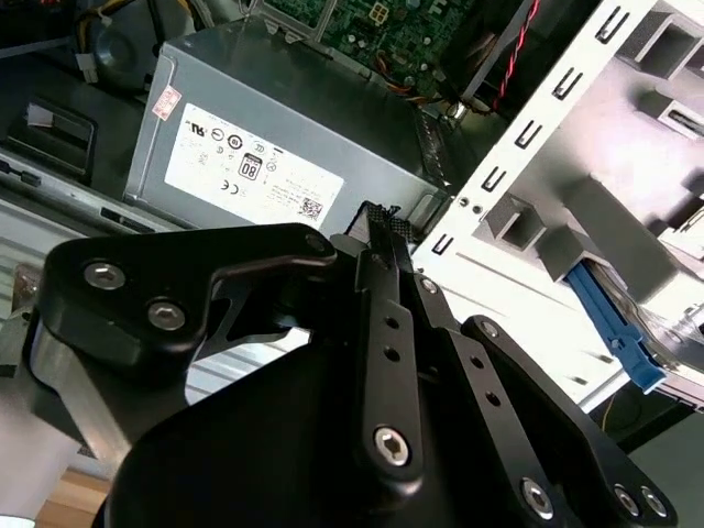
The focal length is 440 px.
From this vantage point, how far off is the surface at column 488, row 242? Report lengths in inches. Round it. 16 inches.
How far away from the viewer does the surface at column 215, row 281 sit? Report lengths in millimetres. 85 millimetres.
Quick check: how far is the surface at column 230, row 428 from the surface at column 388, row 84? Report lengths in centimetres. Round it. 28 centimetres.
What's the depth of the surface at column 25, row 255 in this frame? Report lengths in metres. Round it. 0.44 metres.
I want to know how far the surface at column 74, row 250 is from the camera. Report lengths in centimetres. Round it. 7 centimetres.
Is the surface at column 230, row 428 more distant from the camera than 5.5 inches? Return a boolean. False
